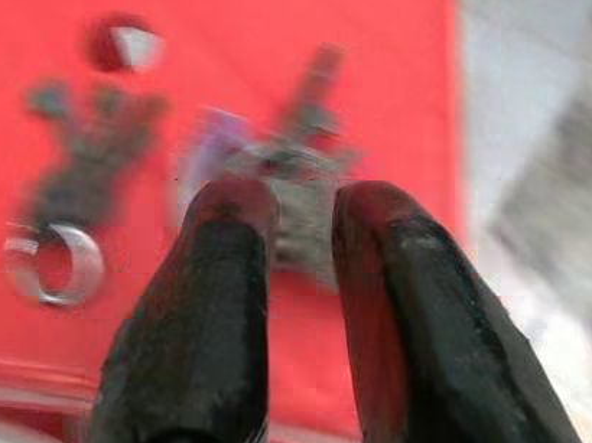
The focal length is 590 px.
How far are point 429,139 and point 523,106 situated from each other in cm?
58.4

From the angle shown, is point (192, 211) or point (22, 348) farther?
point (22, 348)

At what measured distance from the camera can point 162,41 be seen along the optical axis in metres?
0.221

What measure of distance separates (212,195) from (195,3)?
0.546 ft

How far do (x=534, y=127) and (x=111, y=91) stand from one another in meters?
0.615

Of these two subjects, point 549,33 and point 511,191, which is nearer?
point 511,191

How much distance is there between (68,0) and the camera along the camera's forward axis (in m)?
0.232

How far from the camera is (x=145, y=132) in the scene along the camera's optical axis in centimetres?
20.3

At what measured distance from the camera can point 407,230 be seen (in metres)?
0.073

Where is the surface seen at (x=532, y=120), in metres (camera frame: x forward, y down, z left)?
(0.714, -0.124, -0.285)

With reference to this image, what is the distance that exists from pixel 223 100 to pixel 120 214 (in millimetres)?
56

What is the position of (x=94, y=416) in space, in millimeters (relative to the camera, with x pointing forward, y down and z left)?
(62, 21, 22)

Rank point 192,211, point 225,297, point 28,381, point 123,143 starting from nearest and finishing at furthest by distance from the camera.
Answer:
1. point 225,297
2. point 192,211
3. point 28,381
4. point 123,143

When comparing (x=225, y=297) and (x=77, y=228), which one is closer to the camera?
(x=225, y=297)

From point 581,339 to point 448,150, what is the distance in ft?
1.618

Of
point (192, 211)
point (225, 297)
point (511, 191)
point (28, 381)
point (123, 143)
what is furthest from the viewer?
point (511, 191)

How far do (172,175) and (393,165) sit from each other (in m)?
0.075

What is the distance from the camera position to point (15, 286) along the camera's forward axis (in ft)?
0.603

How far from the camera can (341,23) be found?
22.3 centimetres

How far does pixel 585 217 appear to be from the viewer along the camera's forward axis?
65.9 centimetres

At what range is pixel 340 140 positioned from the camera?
0.201 m

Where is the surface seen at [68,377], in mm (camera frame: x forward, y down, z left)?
(174, 47, 69)

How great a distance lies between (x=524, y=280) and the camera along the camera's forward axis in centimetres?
63.3
